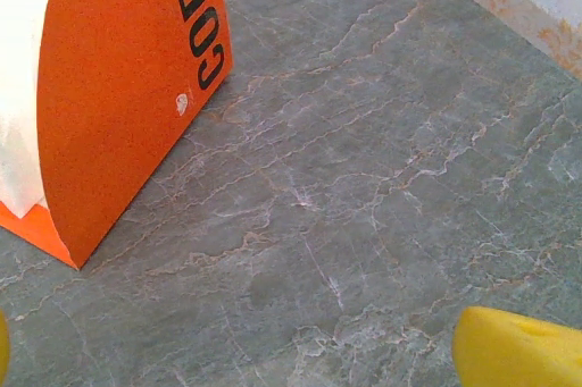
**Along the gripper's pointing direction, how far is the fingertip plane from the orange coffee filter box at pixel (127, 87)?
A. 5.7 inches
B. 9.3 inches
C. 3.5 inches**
C.

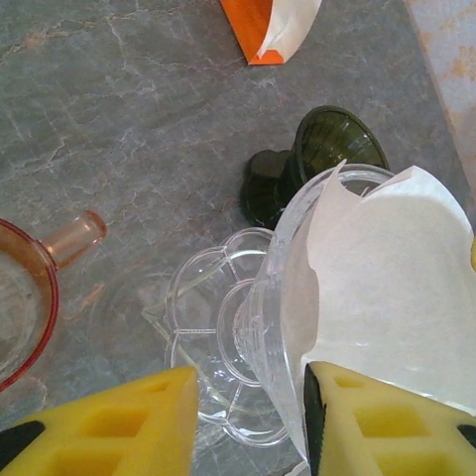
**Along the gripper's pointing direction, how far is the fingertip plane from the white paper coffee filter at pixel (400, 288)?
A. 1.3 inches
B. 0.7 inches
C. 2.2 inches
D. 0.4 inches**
C.

